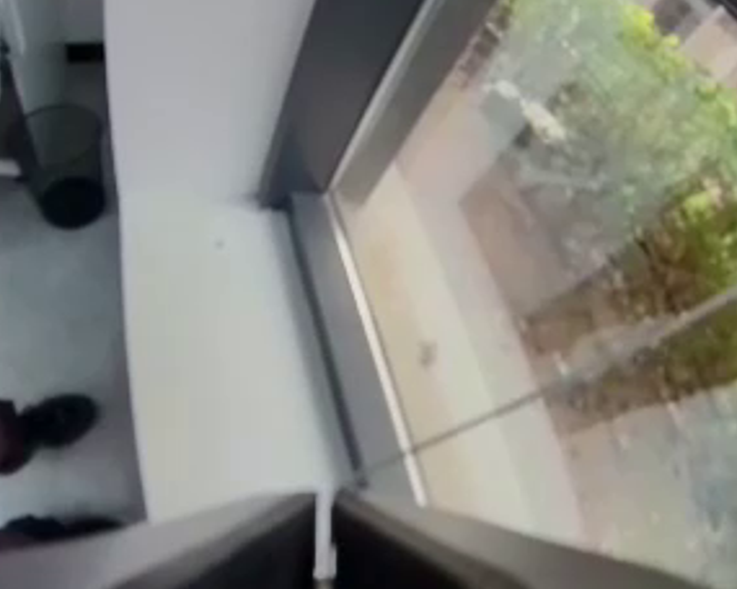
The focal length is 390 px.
The surface at (676,419) or the surface at (448,127): which one is farther away from the camera? Reply in plain English. -> Probably the surface at (448,127).
Not the pixel distance, the real one: how far is the surface at (350,91) from the surface at (650,99)? Reply in plain English. -> Roughly 385mm.
distance from camera to the surface at (96,334)? Reply in plain English. -> Roughly 811mm from the viewpoint.
Which is farther away in this picture, the surface at (650,99) or the surface at (350,91)? Reply in plain English. -> The surface at (350,91) is farther.
How distant is the surface at (96,334) from the surface at (448,127)? Reply in plain English. -> 923mm
distance from camera to the surface at (42,344)? Reply in plain English. -> It's 742mm away.
how far between the surface at (42,344) and the surface at (676,419)
Reply in plain English. -> The distance is about 1191mm.
